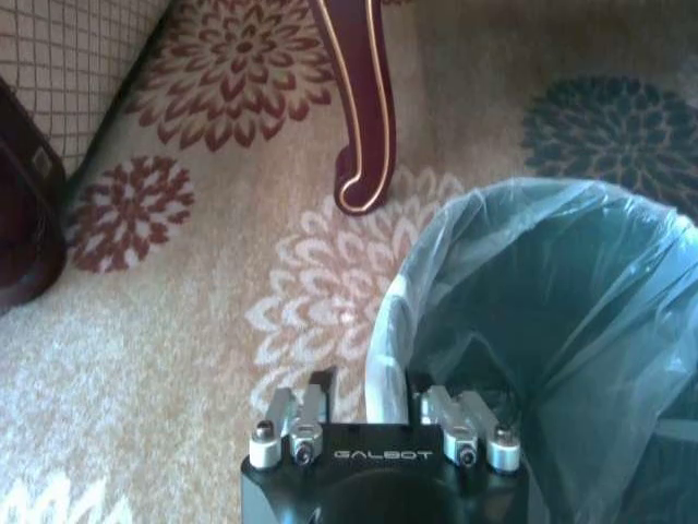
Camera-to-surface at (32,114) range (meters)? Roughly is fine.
About 0.55 m.

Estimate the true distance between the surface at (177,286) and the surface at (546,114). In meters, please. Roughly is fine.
About 0.74 m.

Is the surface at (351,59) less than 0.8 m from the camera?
Yes.

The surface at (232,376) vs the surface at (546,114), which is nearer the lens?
The surface at (232,376).

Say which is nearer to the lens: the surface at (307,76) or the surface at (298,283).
The surface at (298,283).

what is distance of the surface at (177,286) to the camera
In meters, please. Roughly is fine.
About 0.57 m.

